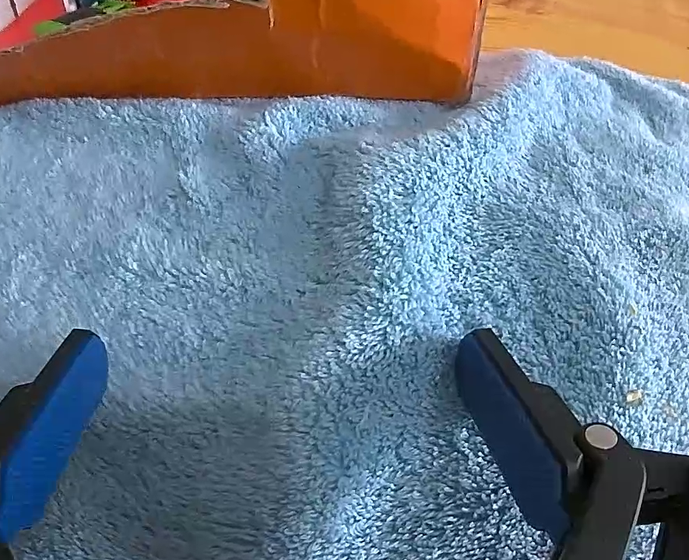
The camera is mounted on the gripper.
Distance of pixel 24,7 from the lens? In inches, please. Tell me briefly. Relative to the camera, pixel 24,7 sits at a depth of 9.1 inches.
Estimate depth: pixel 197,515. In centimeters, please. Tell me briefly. Pixel 197,515 is at a depth of 9.4 centimeters.
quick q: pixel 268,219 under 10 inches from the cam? Yes
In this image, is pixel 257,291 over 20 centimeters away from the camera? No
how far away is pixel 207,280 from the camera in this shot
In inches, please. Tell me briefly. In camera coordinates, pixel 207,280 has a depth of 5.1 inches.
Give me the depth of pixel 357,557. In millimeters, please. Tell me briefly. Along the camera's viewing axis, pixel 357,557 is 91 millimeters out.
